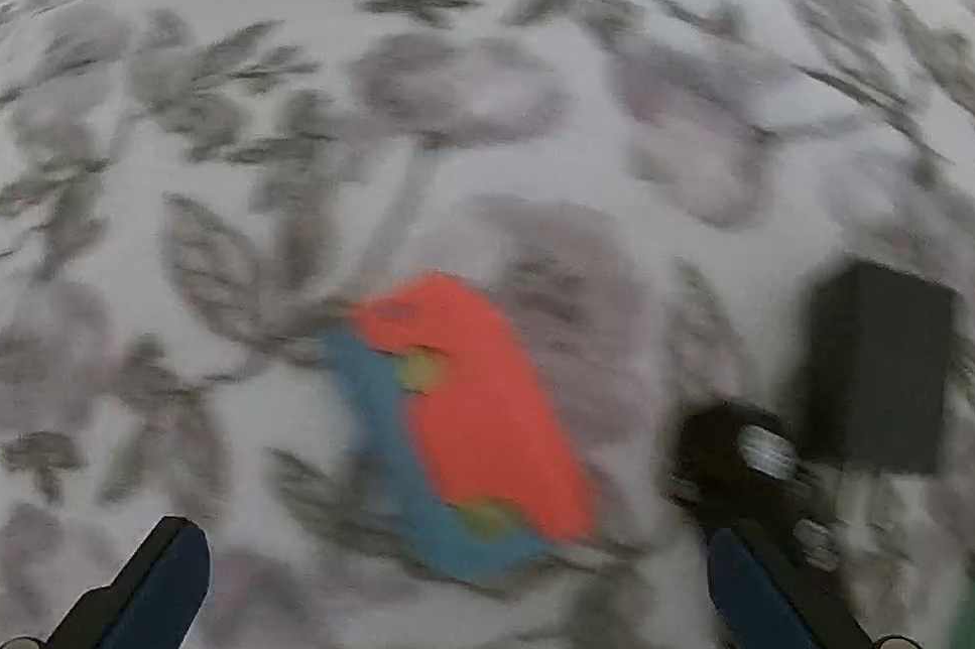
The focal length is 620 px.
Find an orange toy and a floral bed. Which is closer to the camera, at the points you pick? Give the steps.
Orange toy: at (472, 409), depth ≈ 13.9 cm
Floral bed: at (356, 11), depth ≈ 19.3 cm
Comparison: 13.9 < 19.3
Answer: orange toy
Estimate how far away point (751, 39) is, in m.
0.178
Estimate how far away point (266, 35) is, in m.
0.194
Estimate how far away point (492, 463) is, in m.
0.136
